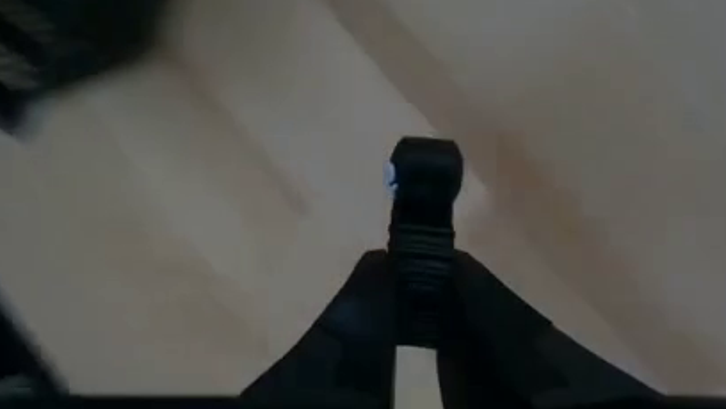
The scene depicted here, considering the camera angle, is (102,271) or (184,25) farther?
(102,271)

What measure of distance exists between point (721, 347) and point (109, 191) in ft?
0.633

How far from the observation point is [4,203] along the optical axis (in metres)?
0.230

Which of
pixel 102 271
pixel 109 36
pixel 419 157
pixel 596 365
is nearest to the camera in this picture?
pixel 596 365

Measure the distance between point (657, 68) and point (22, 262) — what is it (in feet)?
0.777

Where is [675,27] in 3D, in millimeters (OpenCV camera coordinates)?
(70, -40, 129)

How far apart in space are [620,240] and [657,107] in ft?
0.110

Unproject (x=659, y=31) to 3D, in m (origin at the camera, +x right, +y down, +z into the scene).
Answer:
(0.067, -0.040, 0.130)

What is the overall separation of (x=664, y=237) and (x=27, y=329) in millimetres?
241

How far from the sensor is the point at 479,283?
0.286ft

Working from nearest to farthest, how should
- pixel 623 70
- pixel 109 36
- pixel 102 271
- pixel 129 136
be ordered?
1. pixel 623 70
2. pixel 109 36
3. pixel 129 136
4. pixel 102 271

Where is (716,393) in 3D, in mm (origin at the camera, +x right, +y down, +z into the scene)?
(86, 46, 145)

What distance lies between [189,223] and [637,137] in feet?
0.455

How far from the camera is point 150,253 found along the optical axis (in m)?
0.205

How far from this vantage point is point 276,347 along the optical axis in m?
0.194

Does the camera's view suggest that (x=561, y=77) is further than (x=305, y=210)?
No

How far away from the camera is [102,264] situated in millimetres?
216

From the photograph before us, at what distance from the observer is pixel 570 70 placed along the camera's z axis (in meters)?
0.139

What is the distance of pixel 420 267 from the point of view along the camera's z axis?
0.095 metres

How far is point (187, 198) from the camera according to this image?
19.3 cm

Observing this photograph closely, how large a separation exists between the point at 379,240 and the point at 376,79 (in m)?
0.047

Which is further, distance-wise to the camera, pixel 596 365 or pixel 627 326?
pixel 627 326

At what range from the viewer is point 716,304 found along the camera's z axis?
140mm
